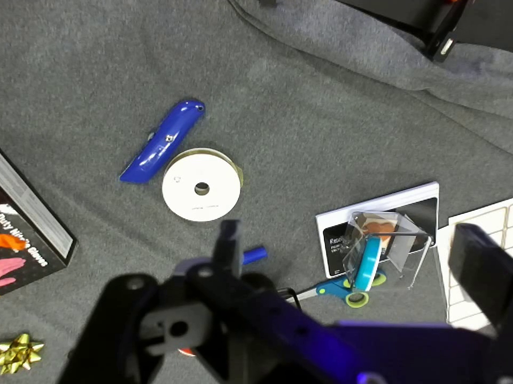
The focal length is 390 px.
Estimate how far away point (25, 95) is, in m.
0.441
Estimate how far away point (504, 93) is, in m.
0.550
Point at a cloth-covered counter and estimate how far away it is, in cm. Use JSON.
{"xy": [282, 133], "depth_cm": 52.6}
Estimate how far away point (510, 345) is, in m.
0.080
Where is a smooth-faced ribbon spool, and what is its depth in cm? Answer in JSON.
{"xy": [197, 203], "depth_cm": 52.8}
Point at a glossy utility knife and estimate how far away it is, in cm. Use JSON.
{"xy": [164, 143], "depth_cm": 48.6}
